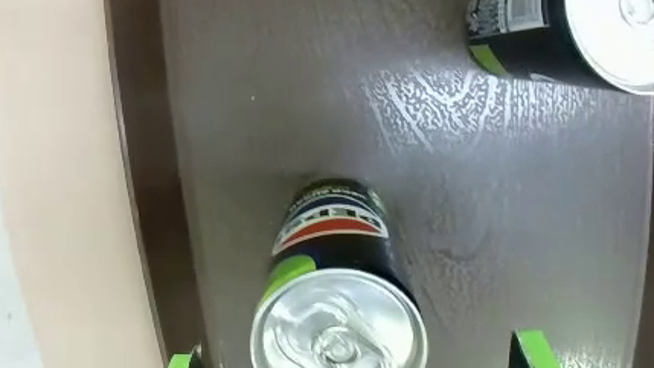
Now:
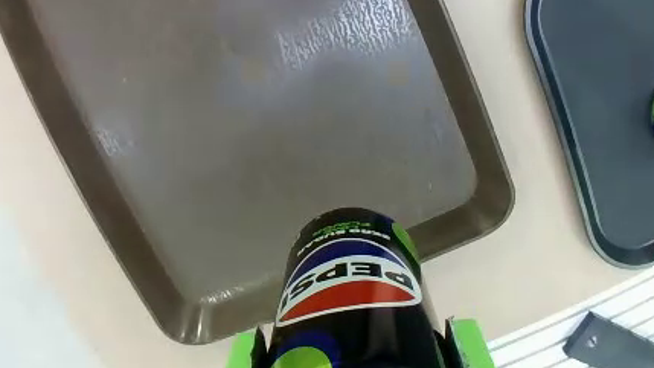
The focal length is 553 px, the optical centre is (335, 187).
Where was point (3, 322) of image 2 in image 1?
out of view
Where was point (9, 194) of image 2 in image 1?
[41, 299]
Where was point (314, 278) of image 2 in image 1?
moved
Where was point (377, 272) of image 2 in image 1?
moved
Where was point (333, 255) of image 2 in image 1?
moved
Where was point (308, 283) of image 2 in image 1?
moved
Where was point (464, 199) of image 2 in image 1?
out of view
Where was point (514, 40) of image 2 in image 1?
out of view
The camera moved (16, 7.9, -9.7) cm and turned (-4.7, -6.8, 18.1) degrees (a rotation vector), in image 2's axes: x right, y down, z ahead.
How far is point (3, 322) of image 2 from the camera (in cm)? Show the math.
Same point in image 1: out of view, so can't triangulate
Depth ≈ 45.1 cm
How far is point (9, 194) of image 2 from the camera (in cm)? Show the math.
Same point in image 1: (41, 299)
Lens distortion: too large to triangulate
Depth ≈ 40.6 cm
